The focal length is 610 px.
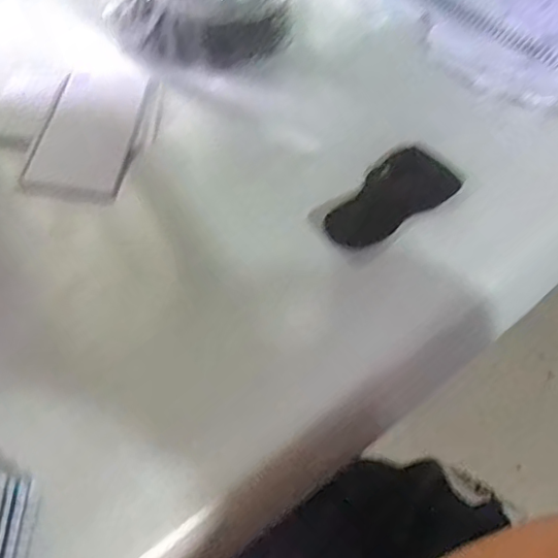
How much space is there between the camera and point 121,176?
19.09 inches

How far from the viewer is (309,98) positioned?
0.53m

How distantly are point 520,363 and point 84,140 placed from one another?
3.393 ft

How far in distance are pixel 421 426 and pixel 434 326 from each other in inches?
36.76

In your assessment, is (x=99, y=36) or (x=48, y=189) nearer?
(x=48, y=189)

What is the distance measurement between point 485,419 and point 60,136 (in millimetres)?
1068

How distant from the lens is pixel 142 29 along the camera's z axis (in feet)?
1.70

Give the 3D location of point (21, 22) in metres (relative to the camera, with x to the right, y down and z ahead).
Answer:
(-0.268, -0.267, 0.611)

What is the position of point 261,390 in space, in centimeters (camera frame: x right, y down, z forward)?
(-1.3, 7.9, 44.1)

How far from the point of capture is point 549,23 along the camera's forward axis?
569mm

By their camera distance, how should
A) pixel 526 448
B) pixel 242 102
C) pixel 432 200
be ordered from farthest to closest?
pixel 526 448
pixel 242 102
pixel 432 200

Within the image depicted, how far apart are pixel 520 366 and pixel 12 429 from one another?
3.578 feet

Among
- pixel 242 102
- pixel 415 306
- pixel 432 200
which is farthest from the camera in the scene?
pixel 242 102

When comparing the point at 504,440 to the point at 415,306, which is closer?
the point at 415,306

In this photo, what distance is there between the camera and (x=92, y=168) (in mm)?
485

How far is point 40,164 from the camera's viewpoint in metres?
0.49

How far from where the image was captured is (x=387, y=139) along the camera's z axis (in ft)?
1.75

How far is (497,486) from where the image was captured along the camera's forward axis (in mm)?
1286

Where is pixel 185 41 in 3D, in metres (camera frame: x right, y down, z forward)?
(-0.081, -0.204, 0.509)

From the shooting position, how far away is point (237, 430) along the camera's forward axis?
0.44 m

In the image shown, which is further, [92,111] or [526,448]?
[526,448]

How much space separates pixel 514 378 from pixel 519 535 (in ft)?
3.26

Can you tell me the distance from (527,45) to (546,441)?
3.103 feet
